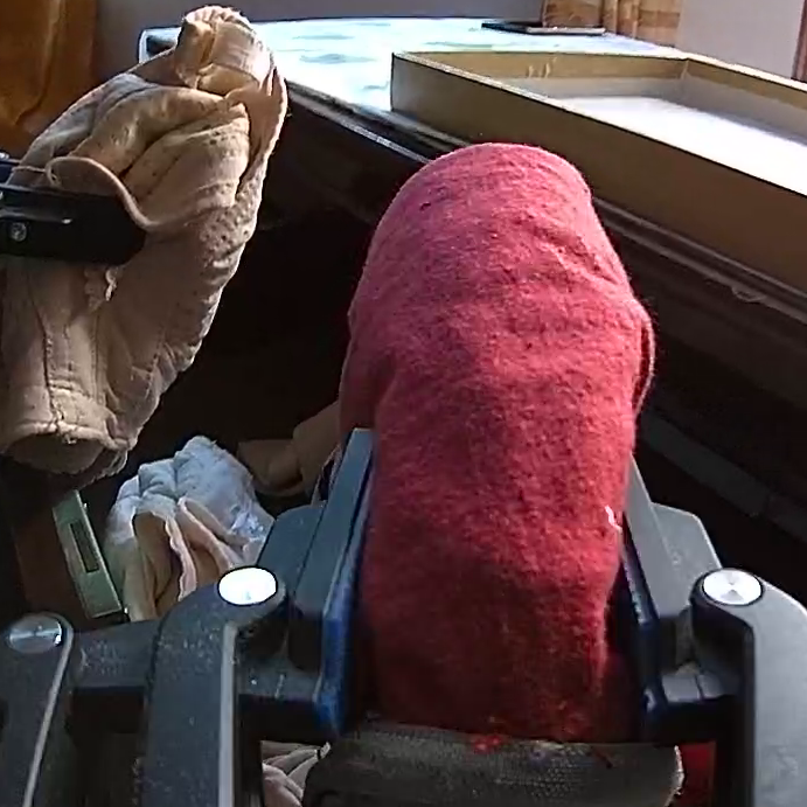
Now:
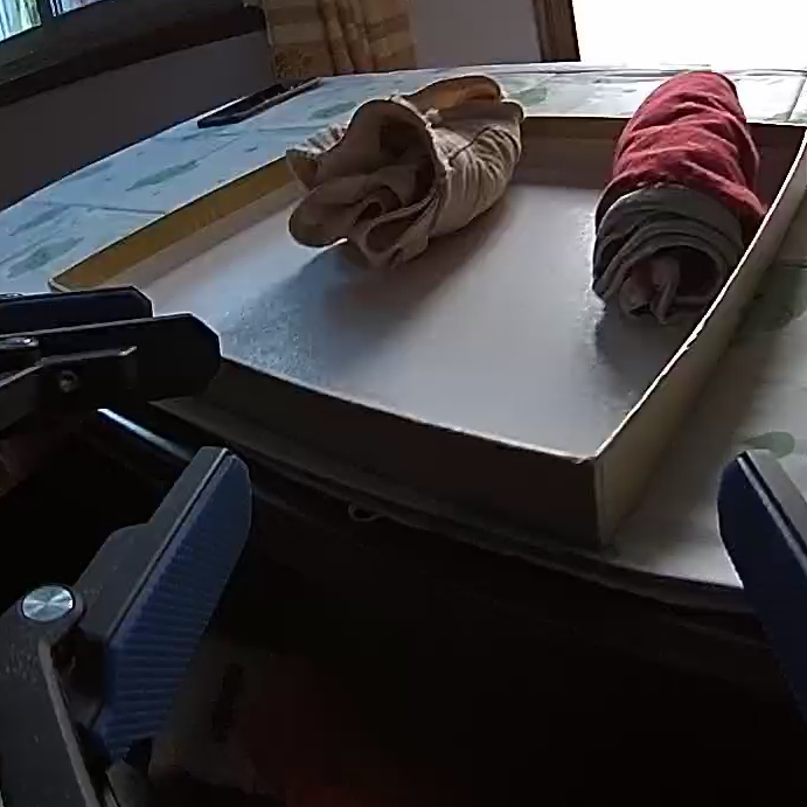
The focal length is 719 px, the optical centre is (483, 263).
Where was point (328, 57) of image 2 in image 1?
[597, 23]
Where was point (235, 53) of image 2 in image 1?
out of view
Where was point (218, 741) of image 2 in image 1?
hidden
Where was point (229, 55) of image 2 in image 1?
out of view
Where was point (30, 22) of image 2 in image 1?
out of view
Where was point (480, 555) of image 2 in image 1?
out of view
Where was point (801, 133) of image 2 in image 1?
out of view
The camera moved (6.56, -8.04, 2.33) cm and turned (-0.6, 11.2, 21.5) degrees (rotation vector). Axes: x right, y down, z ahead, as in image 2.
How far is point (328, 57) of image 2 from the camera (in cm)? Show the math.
In image 1: (597, 23)
Lens distortion: too large to triangulate
Depth by eye ≈ 122.0 cm
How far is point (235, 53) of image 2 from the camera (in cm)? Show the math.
In image 1: out of view, so can't triangulate
Depth by eye ≈ 131.5 cm
